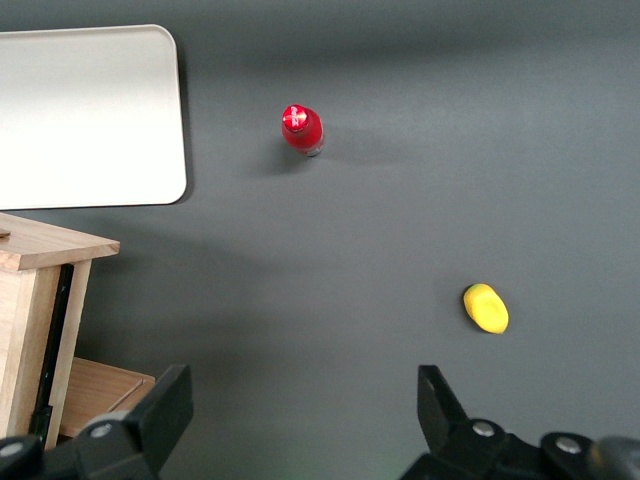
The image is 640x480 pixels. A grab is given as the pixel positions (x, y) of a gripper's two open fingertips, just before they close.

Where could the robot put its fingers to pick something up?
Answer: [[464, 319], [501, 294]]

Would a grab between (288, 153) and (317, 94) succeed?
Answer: Yes

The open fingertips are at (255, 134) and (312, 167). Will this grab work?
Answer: No

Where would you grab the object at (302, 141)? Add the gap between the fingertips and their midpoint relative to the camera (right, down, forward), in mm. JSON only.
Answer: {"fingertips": [[275, 130], [323, 121]], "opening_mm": 58, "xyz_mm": [-30, -135, 453]}

